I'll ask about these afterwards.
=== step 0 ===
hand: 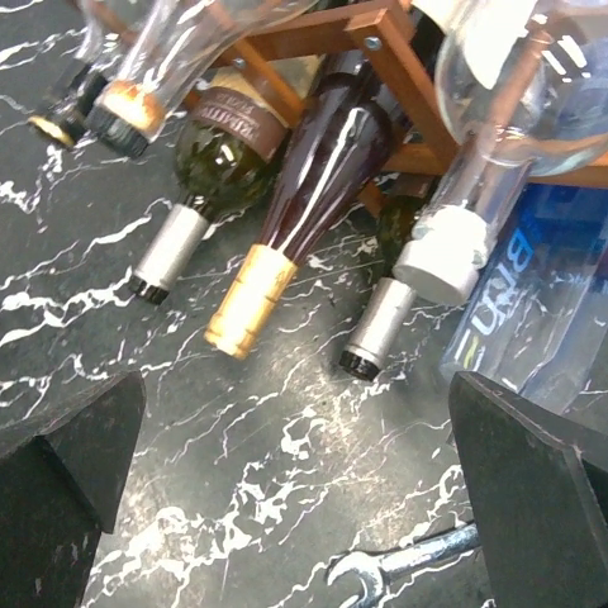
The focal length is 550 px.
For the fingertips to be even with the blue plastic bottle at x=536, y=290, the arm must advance 12.5 cm.
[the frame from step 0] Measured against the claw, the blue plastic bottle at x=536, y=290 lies right.
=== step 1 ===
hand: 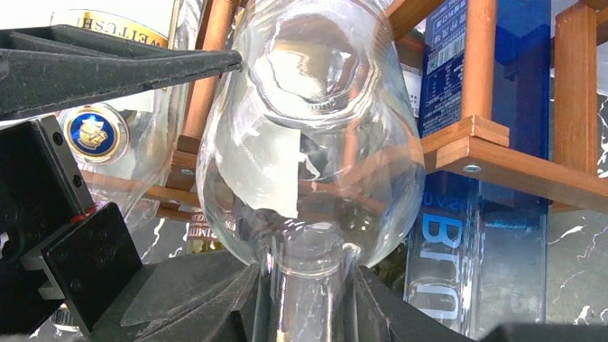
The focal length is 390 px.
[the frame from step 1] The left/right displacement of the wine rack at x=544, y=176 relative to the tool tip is 10.1 cm to the right.
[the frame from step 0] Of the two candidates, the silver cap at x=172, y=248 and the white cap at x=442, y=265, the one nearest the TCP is the white cap.
